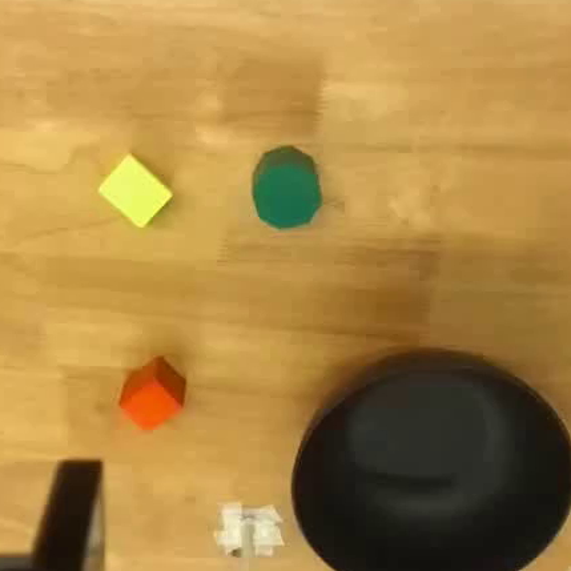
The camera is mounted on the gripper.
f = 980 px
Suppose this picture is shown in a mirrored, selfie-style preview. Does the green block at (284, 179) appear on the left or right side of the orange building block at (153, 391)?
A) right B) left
B

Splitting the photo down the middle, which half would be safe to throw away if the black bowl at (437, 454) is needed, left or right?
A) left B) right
A

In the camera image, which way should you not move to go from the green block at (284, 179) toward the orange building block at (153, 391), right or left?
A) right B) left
A

